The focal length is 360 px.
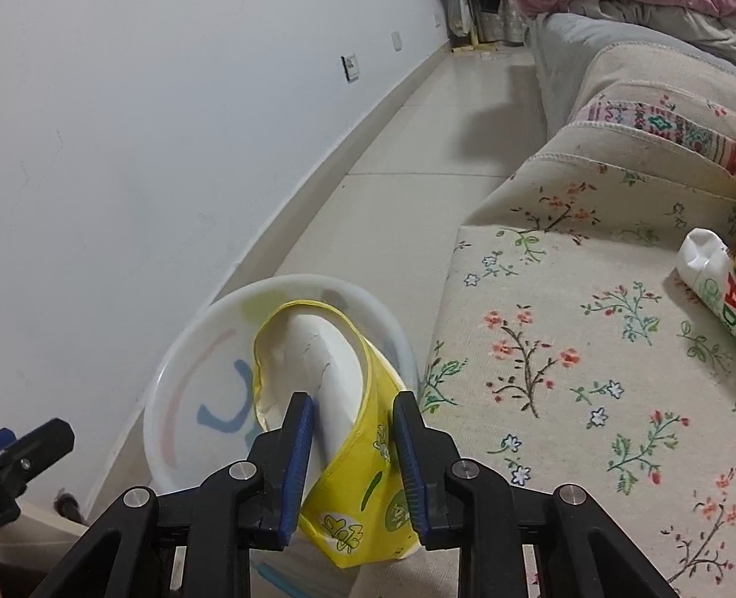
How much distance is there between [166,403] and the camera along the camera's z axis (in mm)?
225

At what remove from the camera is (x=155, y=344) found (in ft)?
1.718

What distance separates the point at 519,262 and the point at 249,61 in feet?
2.330

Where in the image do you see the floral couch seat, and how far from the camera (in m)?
(555, 345), 0.164 m

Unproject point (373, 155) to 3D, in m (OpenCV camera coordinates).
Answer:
(0.019, -0.449, 1.063)

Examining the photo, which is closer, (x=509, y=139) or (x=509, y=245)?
(x=509, y=245)

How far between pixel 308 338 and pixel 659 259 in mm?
224

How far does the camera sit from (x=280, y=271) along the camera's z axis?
0.777m

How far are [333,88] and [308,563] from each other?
106.6 centimetres

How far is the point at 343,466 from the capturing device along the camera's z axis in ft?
0.308

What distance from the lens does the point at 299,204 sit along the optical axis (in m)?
0.831

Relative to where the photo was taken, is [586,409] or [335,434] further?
[586,409]

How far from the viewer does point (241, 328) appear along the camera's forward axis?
280mm

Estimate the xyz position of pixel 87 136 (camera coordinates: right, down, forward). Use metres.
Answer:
(-0.393, -0.238, 0.354)

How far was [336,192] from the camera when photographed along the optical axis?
3.114ft

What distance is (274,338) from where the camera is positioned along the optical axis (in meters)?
0.145

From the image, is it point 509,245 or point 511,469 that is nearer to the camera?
point 511,469

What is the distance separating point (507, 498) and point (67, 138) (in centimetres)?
57.7

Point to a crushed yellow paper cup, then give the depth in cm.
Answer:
(352,508), 9.4 cm
